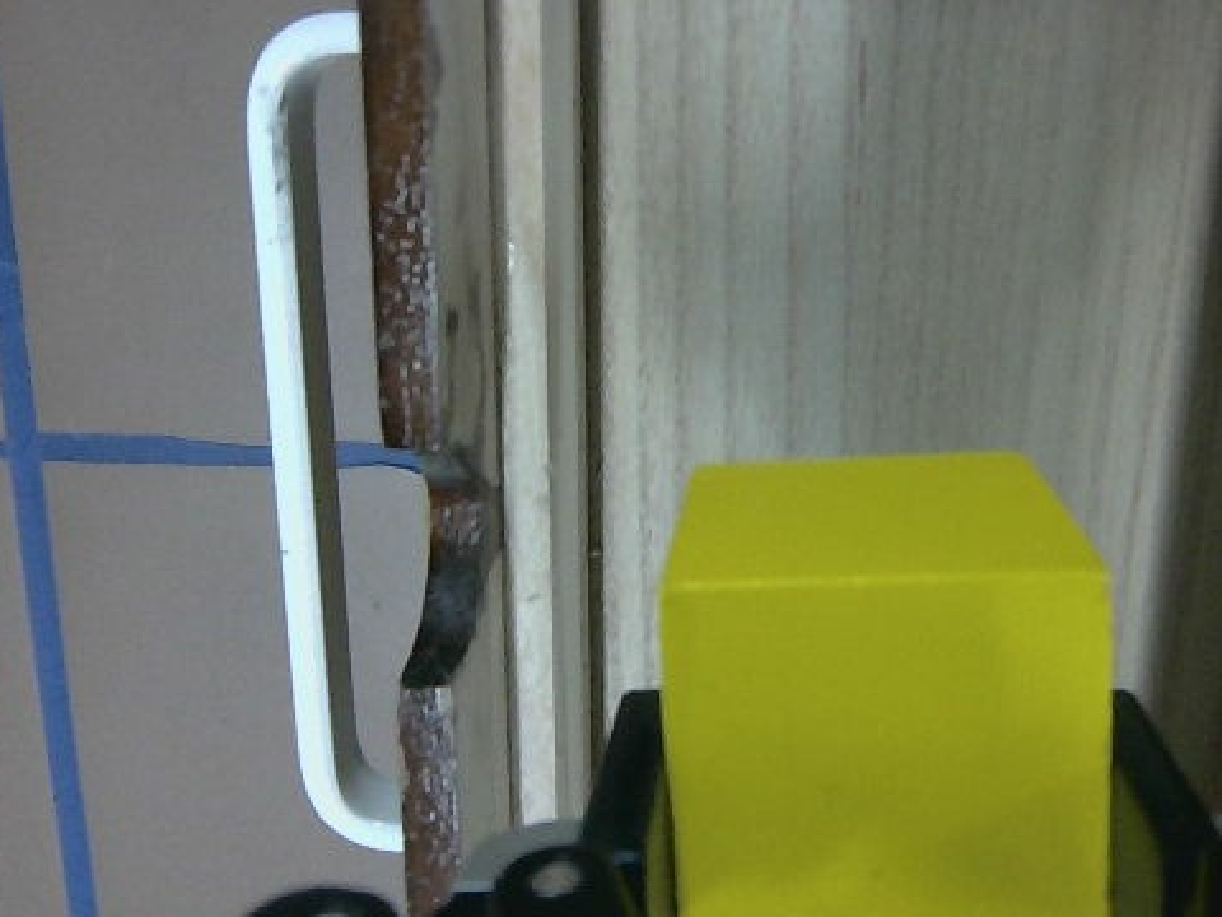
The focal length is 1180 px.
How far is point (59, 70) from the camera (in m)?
0.348
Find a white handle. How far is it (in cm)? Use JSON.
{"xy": [355, 798], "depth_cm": 24.0}
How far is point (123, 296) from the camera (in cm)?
36.6
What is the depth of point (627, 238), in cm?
24.0
